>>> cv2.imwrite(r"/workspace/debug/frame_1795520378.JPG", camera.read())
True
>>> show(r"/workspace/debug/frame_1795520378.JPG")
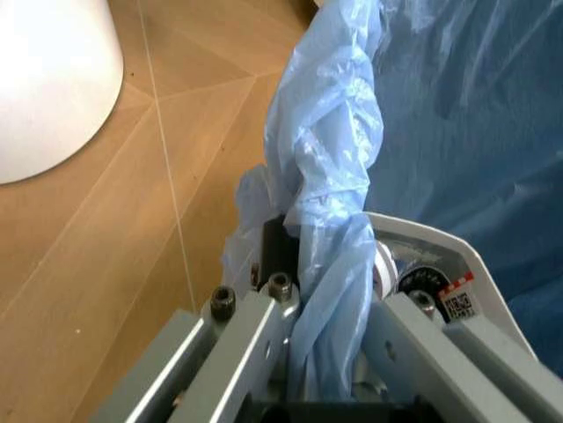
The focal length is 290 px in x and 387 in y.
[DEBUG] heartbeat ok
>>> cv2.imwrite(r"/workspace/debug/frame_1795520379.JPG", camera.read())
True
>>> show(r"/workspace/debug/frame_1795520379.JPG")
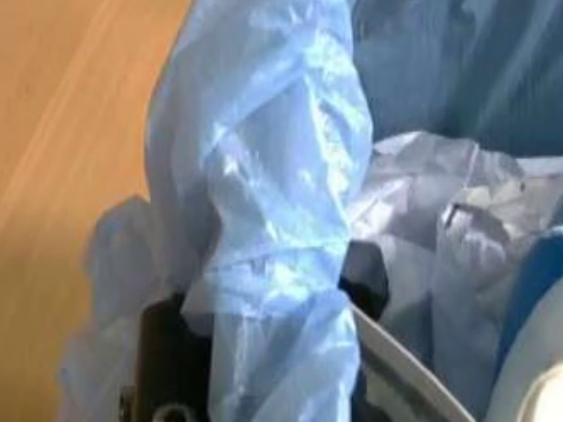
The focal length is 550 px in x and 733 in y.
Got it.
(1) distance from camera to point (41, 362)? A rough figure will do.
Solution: Around 41 centimeters
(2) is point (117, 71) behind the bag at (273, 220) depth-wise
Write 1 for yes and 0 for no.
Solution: 1
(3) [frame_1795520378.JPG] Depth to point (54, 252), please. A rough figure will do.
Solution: Around 41 centimeters
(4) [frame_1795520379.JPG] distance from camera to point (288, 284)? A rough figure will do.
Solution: Around 9 centimeters
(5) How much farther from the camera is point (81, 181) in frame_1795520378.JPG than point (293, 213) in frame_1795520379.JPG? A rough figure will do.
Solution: 36 centimeters
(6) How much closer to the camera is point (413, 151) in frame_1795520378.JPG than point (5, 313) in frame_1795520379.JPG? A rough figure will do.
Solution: 20 centimeters
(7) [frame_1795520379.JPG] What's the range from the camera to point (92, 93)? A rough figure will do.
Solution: Around 54 centimeters
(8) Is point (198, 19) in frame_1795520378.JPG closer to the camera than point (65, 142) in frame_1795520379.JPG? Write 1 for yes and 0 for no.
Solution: 0
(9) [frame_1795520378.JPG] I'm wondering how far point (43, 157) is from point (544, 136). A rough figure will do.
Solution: Around 59 centimeters
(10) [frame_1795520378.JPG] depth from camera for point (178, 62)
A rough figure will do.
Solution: Around 57 centimeters
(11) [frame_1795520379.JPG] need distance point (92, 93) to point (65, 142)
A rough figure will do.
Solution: Around 6 centimeters
